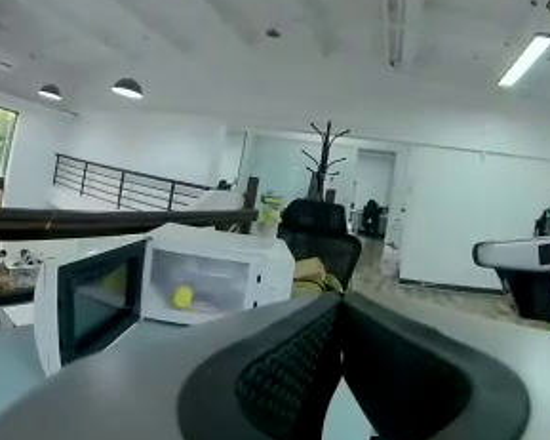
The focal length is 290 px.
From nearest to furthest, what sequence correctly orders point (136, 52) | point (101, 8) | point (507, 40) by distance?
point (507, 40)
point (101, 8)
point (136, 52)

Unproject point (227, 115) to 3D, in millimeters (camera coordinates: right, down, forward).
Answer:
(-892, -1825, 4937)

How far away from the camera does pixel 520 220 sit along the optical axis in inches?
130.36

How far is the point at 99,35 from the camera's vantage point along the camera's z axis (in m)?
4.224

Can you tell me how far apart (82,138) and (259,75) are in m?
4.534

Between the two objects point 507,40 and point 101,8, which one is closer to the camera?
point 507,40

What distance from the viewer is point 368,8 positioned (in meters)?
2.766

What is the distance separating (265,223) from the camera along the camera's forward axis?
0.912 m

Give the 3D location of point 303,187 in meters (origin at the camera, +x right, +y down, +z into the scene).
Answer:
(0.510, -0.580, 5.210)

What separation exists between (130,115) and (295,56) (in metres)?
3.650

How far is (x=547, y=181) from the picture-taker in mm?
3061

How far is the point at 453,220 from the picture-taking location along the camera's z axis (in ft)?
12.286

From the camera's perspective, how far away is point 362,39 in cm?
350.4

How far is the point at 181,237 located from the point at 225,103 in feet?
15.013

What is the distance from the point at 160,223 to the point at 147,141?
16.453 feet

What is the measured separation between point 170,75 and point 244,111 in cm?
188.3

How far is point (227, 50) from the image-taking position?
476.7cm

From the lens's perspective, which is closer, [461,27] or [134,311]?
[134,311]

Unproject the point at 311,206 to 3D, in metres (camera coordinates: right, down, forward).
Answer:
(0.198, -0.071, 1.593)

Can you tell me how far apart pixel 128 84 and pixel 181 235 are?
428.3 cm

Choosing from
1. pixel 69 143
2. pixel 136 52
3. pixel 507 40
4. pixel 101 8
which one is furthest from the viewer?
pixel 69 143

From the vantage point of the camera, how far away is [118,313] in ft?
2.472

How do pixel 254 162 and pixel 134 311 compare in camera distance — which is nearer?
pixel 134 311
